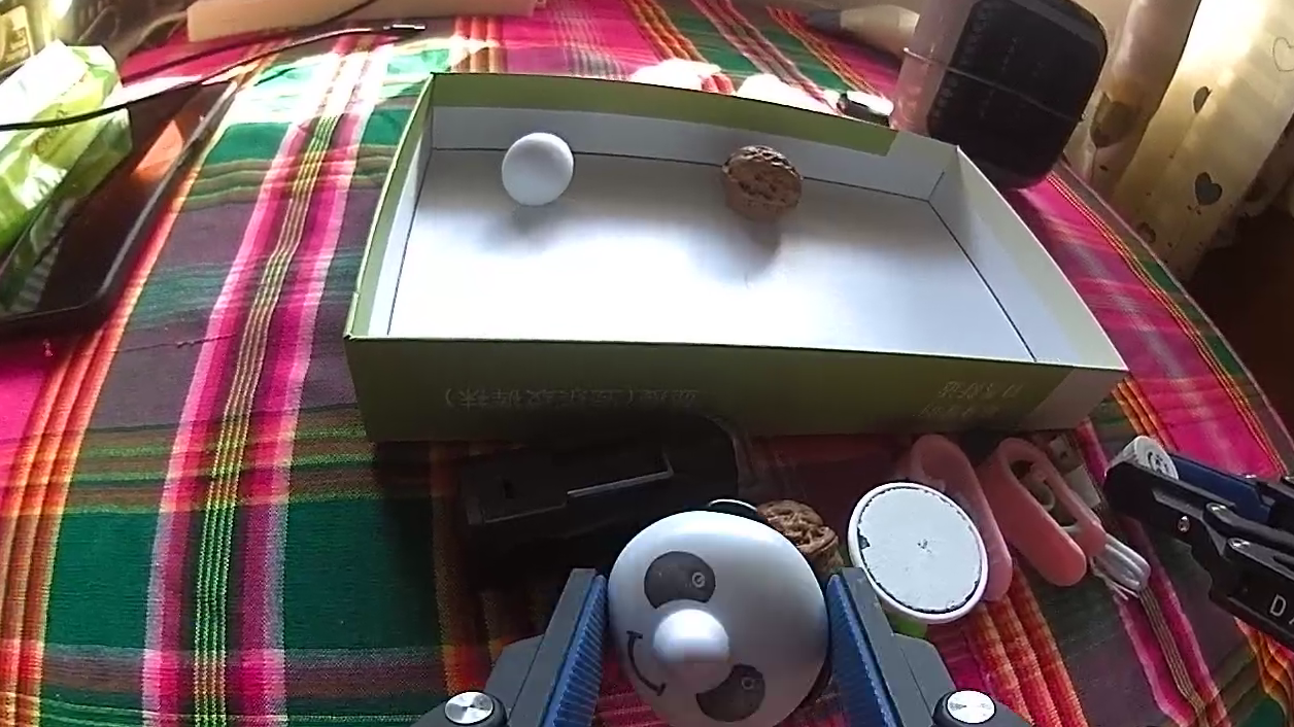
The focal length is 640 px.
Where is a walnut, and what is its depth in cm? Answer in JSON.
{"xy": [762, 181], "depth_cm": 22.2}
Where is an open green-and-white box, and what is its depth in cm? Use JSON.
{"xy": [718, 383], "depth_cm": 14.6}
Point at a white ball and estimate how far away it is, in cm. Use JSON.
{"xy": [535, 167], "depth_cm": 19.4}
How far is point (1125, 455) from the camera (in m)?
0.199
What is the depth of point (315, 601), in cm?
11.5
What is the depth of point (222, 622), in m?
0.103
